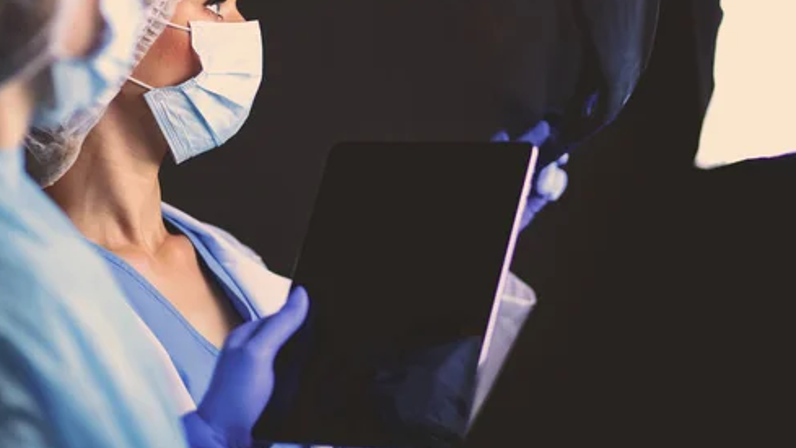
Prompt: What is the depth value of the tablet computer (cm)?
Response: 135 centimetres.

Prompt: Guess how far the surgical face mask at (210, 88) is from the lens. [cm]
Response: 145 centimetres.

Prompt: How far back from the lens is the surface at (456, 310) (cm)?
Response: 133 centimetres.

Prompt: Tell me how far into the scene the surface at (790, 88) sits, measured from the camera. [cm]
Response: 175 centimetres.

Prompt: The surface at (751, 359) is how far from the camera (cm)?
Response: 172 centimetres.

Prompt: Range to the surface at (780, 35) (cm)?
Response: 174 centimetres.

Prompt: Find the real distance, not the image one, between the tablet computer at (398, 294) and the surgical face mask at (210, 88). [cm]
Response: 24 centimetres.

